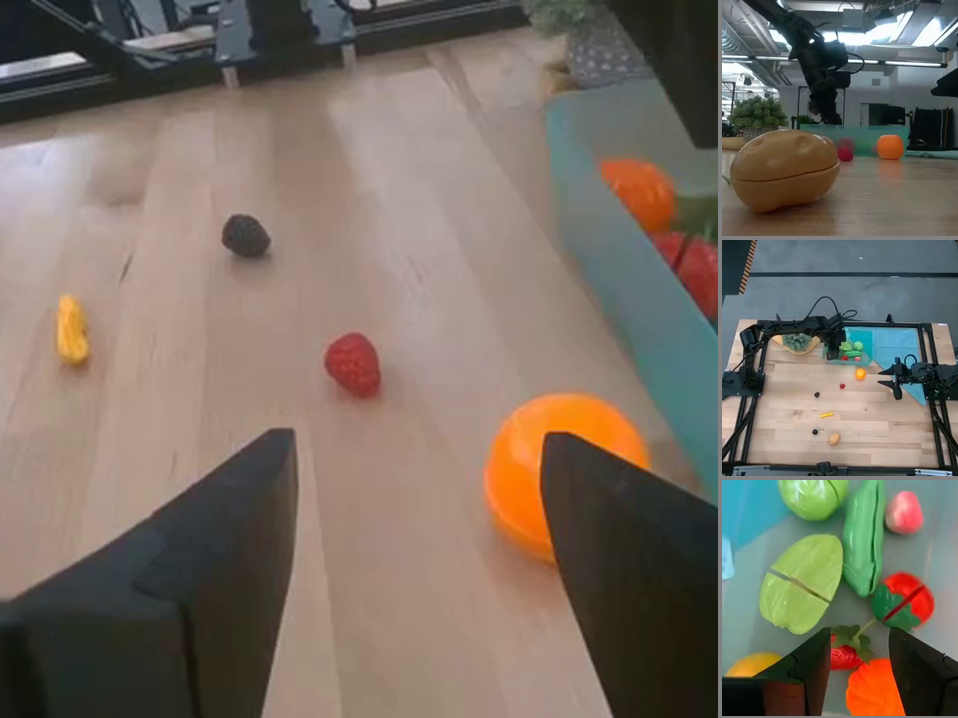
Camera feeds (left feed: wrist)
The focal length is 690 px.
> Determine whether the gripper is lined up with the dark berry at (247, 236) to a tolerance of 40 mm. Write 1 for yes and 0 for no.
0
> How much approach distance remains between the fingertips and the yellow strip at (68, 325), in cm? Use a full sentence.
The approach-axis offset between the TCP and the yellow strip at (68, 325) is 24.4 cm.
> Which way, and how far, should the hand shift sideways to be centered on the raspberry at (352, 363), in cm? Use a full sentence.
The off-center distance of the raspberry at (352, 363) from the gripper centerline is 1.6 cm to the left.
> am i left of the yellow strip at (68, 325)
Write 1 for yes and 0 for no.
0
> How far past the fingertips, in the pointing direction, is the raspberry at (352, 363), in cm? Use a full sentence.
The approach-axis offset between the TCP and the raspberry at (352, 363) is 18.4 cm.
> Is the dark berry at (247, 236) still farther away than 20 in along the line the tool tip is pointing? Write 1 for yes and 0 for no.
0
